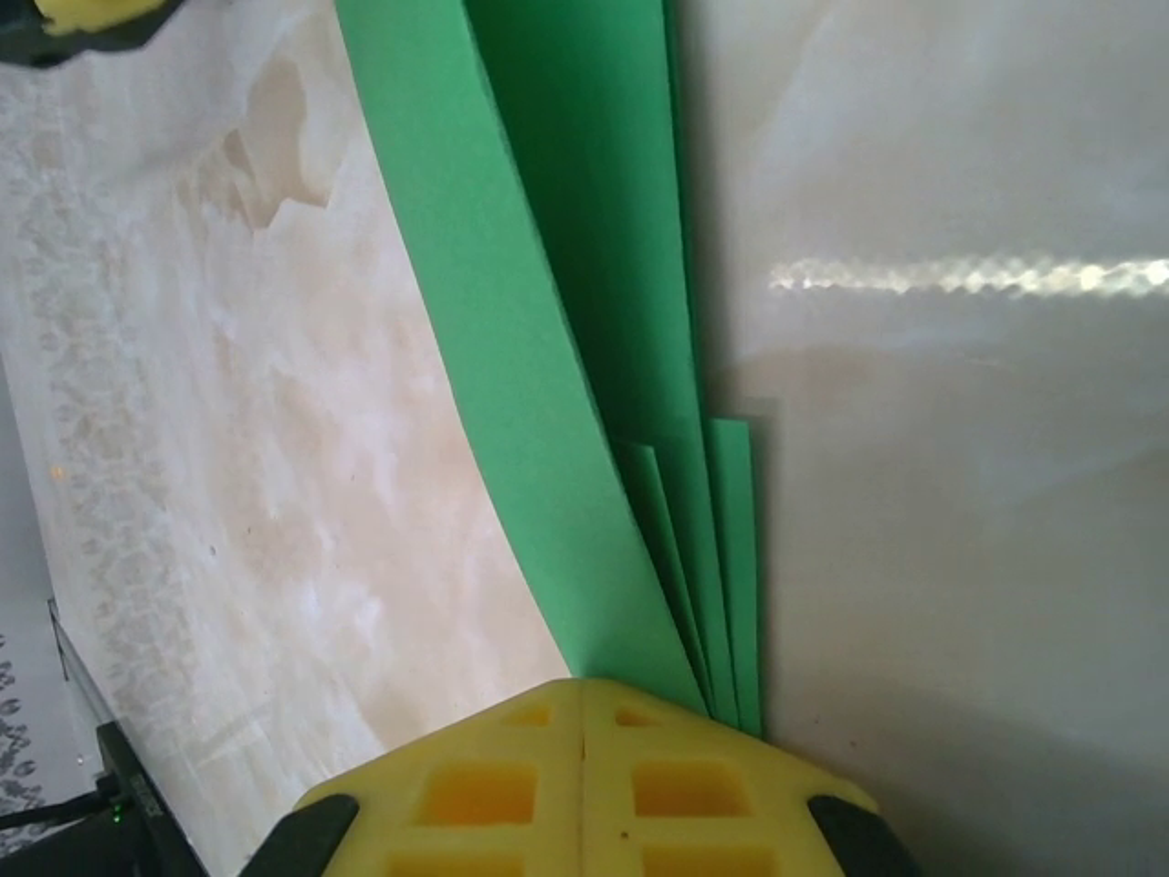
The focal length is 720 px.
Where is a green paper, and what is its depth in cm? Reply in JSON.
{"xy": [733, 466], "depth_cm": 7.1}
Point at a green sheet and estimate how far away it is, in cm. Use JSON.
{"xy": [578, 68], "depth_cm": 7.1}
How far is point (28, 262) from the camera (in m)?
0.346
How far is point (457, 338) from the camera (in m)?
0.091
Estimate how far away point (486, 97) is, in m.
0.074
